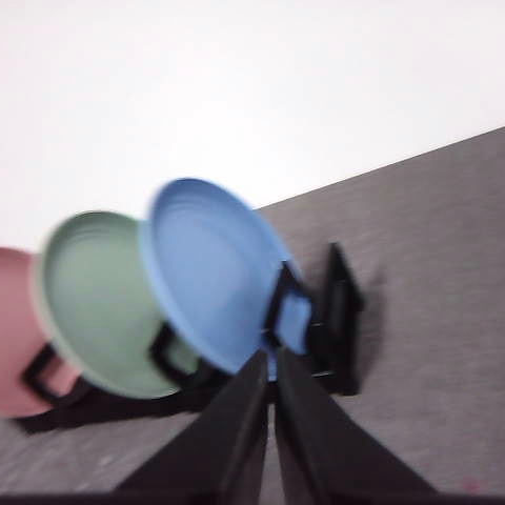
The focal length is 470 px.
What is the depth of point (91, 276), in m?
0.454
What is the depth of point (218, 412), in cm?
8.9
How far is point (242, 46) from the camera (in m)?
0.689
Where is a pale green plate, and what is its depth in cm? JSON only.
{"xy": [98, 310], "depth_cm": 44.3}
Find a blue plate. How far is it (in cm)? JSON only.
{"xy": [213, 257], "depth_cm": 45.2}
